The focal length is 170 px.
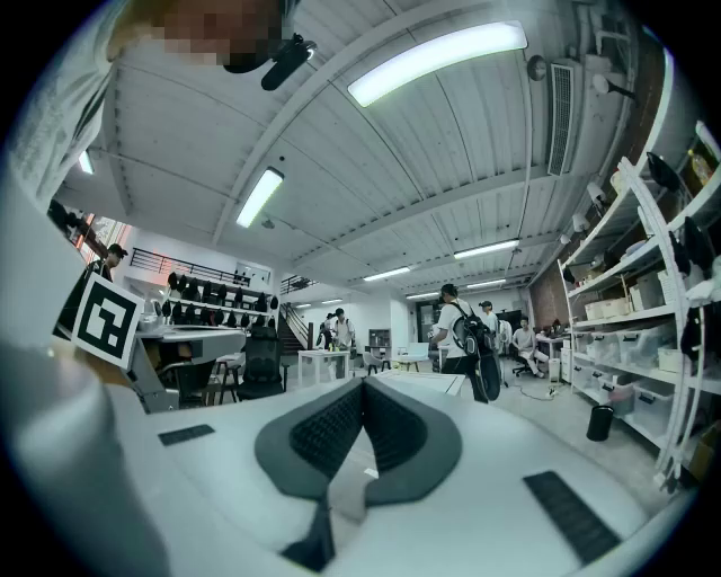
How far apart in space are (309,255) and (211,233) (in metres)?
2.157

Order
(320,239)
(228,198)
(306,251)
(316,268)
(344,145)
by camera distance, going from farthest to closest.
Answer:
(316,268) > (306,251) > (320,239) > (228,198) > (344,145)

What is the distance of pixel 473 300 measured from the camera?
5.285 metres

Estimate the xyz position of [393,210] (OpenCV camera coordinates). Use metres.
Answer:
(0.458, -1.296, 2.462)

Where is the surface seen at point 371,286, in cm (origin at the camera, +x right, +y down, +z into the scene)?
(21.1, -20.8, 505.8)

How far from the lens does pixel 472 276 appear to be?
4.917 m

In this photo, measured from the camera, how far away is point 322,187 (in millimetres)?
2014

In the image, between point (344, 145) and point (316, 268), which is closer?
point (344, 145)

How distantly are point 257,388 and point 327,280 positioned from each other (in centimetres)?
341.3

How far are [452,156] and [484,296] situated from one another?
5.011m

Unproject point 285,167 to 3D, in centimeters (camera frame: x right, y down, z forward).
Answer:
(-93.2, -150.2, 164.4)

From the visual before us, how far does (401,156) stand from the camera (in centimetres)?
156.0

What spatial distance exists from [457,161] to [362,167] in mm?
1127

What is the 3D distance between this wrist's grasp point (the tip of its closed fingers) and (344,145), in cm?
210.2

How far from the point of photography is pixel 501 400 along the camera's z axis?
1879 millimetres

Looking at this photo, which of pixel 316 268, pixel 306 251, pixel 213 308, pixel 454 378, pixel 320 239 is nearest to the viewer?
pixel 454 378

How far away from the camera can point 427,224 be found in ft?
9.098

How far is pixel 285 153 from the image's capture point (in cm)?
146.7

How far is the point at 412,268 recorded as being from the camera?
4.360 m

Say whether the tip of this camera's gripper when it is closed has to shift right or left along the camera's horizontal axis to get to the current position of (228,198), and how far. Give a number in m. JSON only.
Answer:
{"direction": "left", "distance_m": 1.785}

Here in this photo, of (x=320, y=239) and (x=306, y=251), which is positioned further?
(x=306, y=251)

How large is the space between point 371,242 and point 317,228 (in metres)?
1.112

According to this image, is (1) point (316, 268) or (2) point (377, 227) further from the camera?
(1) point (316, 268)

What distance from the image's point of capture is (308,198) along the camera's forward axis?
7.217ft

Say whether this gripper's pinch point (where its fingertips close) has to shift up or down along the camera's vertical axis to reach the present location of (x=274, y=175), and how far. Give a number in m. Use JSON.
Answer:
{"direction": "up", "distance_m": 1.220}

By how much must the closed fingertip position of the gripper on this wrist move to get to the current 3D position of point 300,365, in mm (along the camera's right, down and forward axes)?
(-1173, 1275, 2800)

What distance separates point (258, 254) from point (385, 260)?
3065mm
